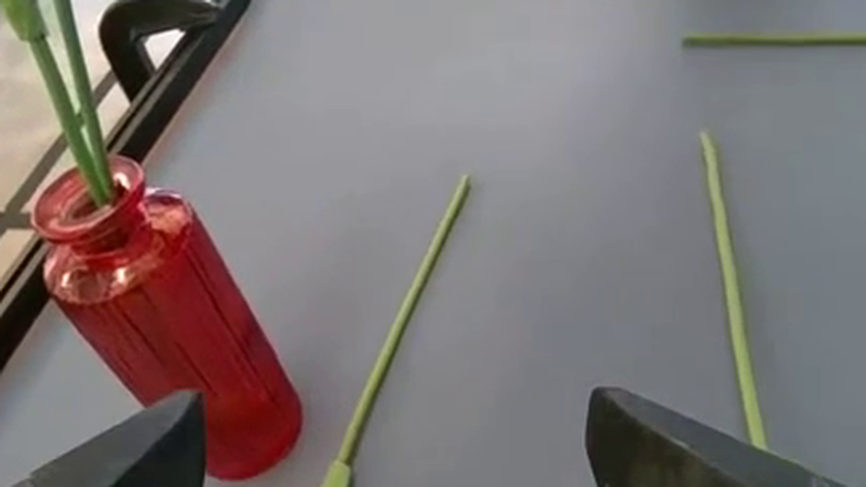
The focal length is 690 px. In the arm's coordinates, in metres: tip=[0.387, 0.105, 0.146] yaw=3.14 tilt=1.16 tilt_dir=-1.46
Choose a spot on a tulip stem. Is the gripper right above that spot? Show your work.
Tulip stem: at (395, 330)
Where the gripper would land: below the picture
Error right in the picture ≈ -0.016 m
Error up in the picture ≈ 0.146 m
Picture right, in the arm's axes = (cos(yaw), sin(yaw)) = (cos(3.14), sin(3.14)) = (-1.000, 0.002)
Picture up, in the arm's axes = (-sin(yaw), cos(yaw)) = (-0.002, -1.000)
Move = error right × picture right + error up × picture up = -0.016 × (-1.000, 0.002) + 0.146 × (-0.002, -1.000) = (0.016, -0.146) m
Target = tip + move = (0.387, 0.105) + (0.016, -0.146) = (0.403, -0.041) m
Distance to move = √(0.016² + (-0.146)²) = 0.147 m
Lined up (within 0.02 m)? 0.147 ≥ 0.02, so no
